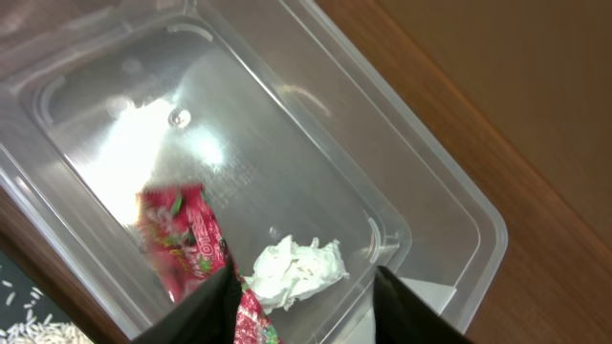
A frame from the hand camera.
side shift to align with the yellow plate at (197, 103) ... no yellow plate visible
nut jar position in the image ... no nut jar in view
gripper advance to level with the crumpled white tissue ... 86 millimeters
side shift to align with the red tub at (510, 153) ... no red tub visible
